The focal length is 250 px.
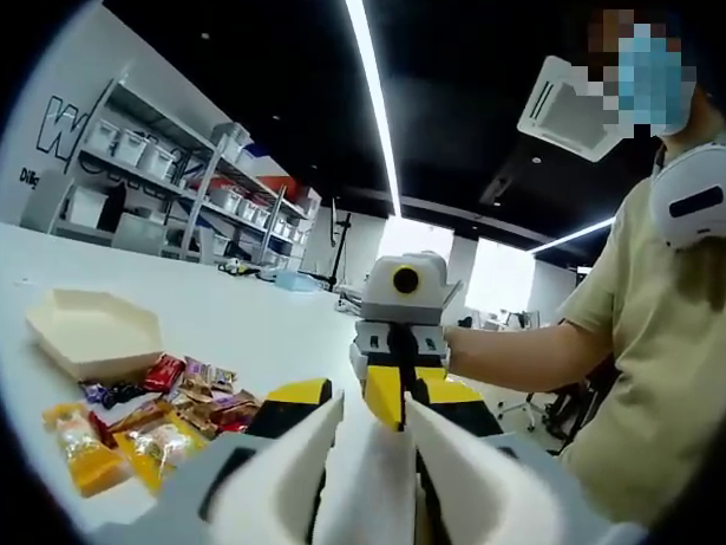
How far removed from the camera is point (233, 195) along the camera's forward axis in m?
2.622

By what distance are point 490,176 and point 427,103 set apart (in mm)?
1657

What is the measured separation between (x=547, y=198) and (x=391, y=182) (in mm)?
2681

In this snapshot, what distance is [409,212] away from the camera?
215.98 inches

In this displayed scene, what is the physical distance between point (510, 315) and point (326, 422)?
418.8 centimetres

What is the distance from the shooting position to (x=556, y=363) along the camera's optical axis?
0.234 metres

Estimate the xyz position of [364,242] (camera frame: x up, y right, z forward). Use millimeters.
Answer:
(672, 26, 5660)

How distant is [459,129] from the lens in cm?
244.2

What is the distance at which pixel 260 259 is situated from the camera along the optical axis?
11.546 ft

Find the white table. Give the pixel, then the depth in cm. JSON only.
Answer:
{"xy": [223, 305], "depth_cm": 56.5}

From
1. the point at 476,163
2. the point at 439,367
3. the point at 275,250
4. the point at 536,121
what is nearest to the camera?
the point at 439,367

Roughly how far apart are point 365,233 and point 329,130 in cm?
288.2

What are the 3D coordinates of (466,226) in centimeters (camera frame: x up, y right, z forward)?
(104.9, 236.9, 528.2)

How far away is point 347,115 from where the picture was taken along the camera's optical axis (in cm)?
269.0

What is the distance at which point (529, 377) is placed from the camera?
9.67 inches

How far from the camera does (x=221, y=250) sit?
2742 millimetres

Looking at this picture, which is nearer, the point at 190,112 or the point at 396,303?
the point at 396,303

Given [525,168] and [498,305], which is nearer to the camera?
[525,168]

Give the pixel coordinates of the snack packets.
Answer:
(152,417)
